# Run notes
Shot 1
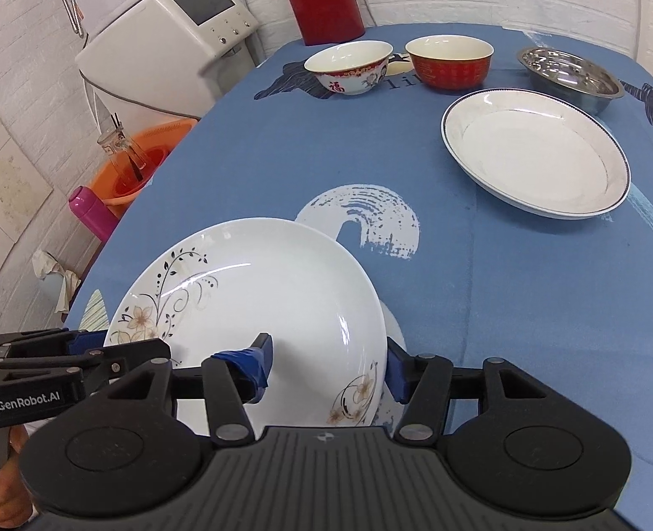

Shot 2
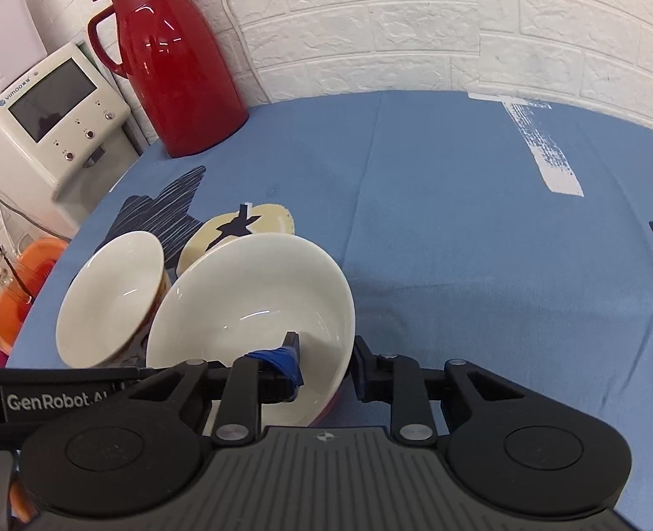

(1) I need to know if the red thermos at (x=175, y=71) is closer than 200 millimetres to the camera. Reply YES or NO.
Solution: NO
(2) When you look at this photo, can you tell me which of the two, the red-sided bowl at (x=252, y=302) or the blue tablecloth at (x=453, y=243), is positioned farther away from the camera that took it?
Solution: the blue tablecloth
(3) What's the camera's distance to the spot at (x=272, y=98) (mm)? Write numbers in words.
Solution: four hundred thirty-four millimetres
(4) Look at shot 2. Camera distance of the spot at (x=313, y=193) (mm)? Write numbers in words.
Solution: two hundred seventy millimetres
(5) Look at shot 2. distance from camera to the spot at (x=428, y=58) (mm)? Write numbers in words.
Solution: three hundred twenty-eight millimetres
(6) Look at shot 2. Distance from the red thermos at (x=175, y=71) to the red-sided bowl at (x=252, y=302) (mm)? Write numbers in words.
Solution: three hundred thirty-eight millimetres
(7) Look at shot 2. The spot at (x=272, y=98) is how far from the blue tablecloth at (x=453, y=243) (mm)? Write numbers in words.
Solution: three hundred seventy-six millimetres
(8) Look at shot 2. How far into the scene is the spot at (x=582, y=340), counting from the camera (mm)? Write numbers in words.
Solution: one hundred thirty-nine millimetres
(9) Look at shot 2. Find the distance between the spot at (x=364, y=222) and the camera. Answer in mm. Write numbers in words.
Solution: two hundred thirty-five millimetres
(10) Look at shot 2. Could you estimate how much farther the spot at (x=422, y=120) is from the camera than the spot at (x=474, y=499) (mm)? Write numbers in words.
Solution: two hundred seventy-three millimetres
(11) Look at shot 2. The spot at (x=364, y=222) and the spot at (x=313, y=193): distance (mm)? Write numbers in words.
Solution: sixty-one millimetres
